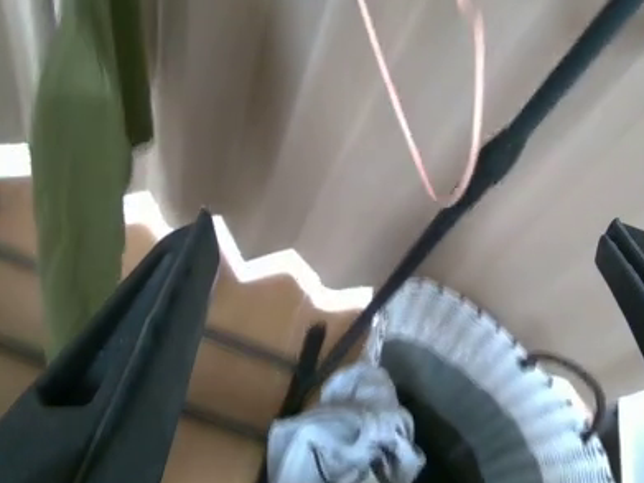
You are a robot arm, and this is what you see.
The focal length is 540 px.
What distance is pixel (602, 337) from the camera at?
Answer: About 111.8cm
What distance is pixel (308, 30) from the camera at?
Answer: About 68.1cm
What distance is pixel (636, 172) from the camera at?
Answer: About 75.0cm
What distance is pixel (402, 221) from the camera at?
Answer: About 95.3cm
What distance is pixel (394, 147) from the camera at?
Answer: About 81.1cm
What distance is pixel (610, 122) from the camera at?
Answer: About 69.2cm
